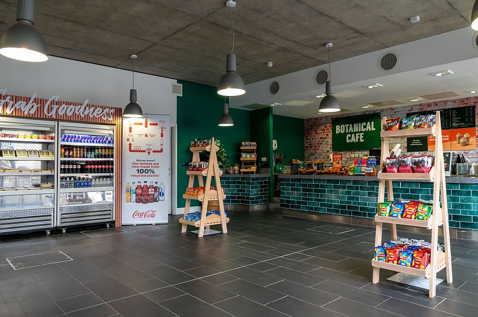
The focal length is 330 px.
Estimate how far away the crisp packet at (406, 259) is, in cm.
321.5
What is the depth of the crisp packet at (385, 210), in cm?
341.0
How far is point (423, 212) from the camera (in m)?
3.162
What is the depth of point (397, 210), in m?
3.334
